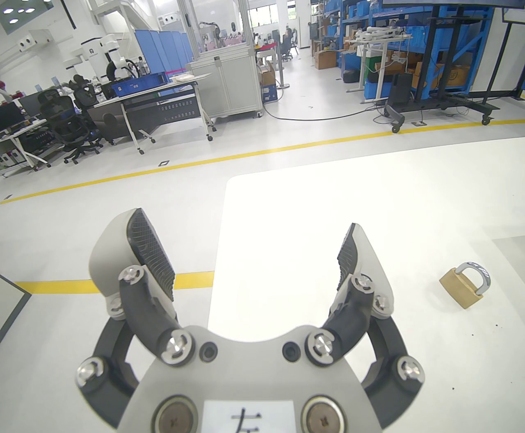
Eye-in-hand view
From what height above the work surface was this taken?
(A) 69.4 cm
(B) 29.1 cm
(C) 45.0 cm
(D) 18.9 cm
B
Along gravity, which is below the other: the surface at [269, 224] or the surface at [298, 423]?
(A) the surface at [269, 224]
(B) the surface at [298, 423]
A
